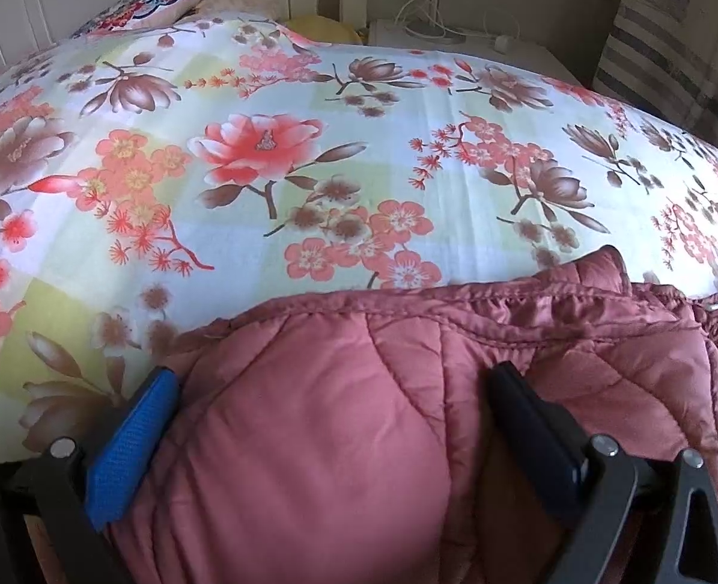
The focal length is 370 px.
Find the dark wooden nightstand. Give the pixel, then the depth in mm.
The camera can't see the dark wooden nightstand from here.

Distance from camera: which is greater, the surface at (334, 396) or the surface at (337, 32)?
The surface at (337, 32).

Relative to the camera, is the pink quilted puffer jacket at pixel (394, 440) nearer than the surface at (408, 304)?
Yes.

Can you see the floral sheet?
Yes.

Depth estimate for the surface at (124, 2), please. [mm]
549 mm.

